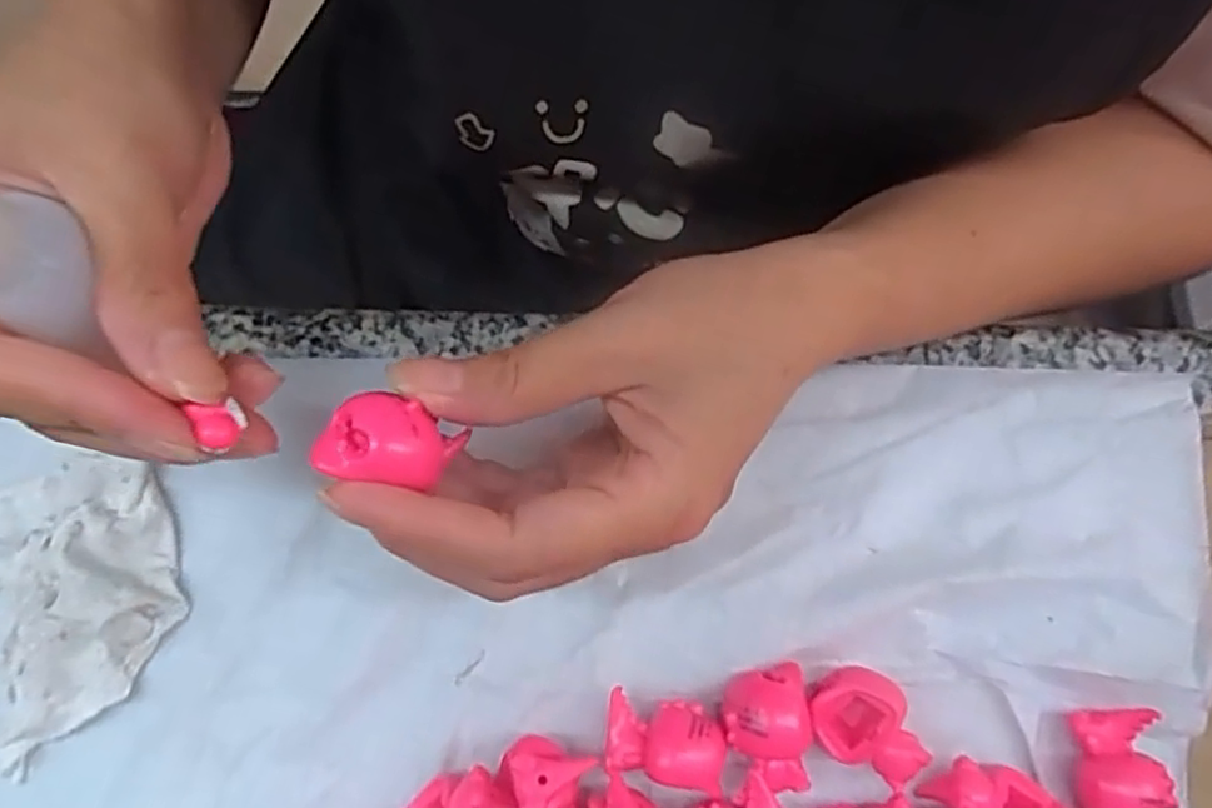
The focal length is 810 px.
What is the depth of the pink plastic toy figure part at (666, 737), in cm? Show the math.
Edge pixels: (606, 730), (726, 753)
Real span ≈ 3.3 cm
Span in pixels = √((726 − 606)² + (753 − 730)²) = 122 px
Depth = focal length × real span ÷ span in pixels = 810 × 3.3 ÷ 122 = 21.9 cm
